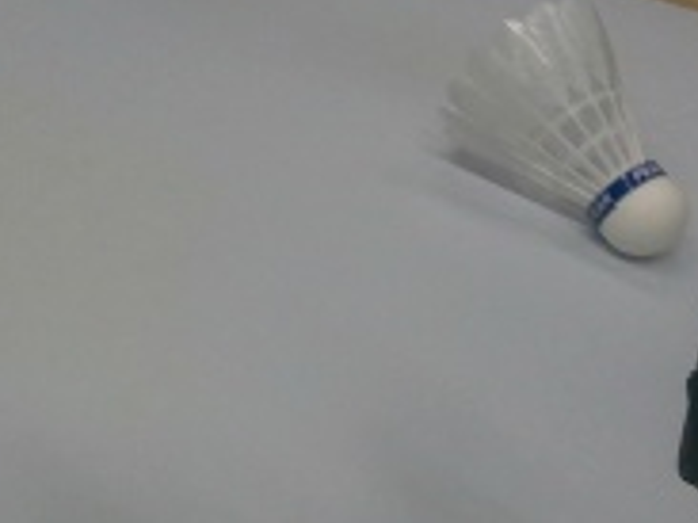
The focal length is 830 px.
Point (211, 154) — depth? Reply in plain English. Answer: 297 mm from the camera.
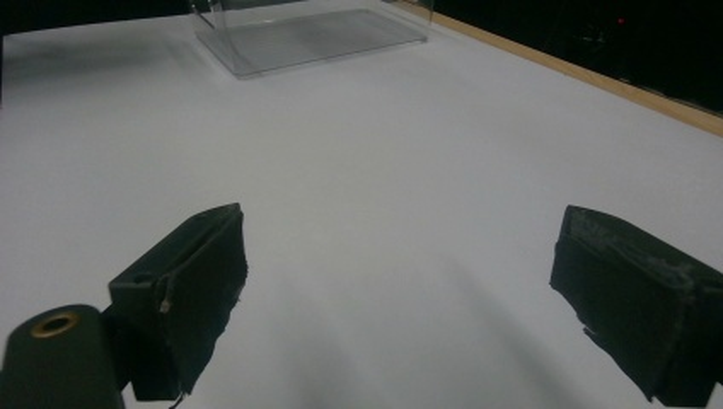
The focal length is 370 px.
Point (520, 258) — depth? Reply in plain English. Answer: 205 mm from the camera.
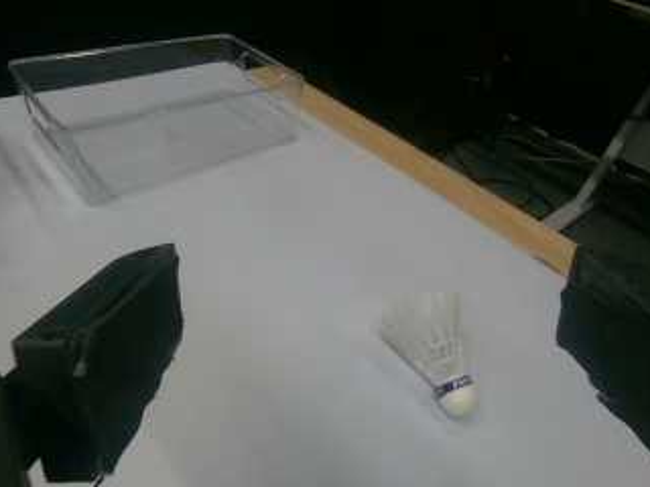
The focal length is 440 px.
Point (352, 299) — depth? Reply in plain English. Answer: 367 mm from the camera.
